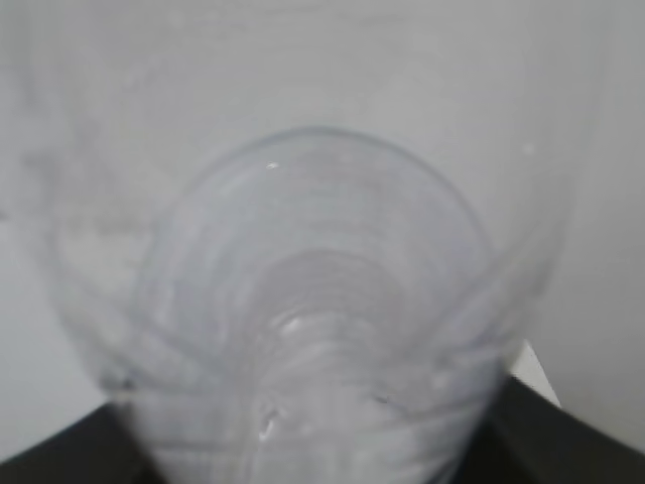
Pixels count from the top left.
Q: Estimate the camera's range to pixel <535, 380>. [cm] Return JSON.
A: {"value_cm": 44.9}
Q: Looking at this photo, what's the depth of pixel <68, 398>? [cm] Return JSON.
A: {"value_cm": 35.6}
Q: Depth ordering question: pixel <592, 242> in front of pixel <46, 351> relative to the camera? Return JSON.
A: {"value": false}
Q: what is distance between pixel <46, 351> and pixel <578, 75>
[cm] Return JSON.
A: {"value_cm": 50.1}
